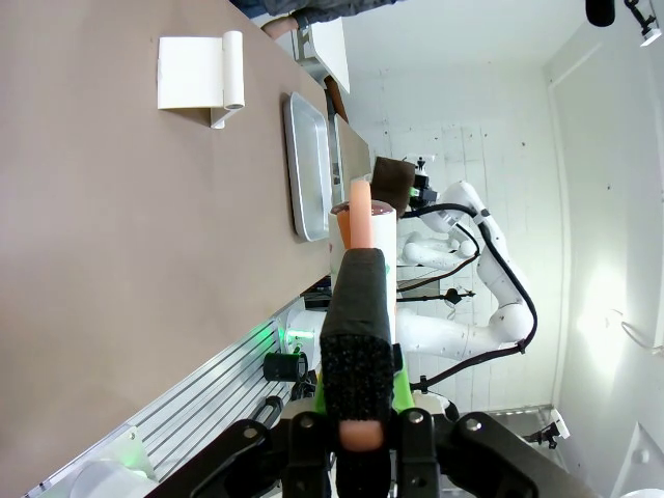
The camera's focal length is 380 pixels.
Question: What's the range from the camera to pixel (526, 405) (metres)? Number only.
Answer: 3.82

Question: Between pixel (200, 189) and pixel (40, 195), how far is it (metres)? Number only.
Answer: 0.26

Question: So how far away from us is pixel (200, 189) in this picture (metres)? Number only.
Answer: 0.50

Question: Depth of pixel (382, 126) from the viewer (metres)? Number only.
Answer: 3.74

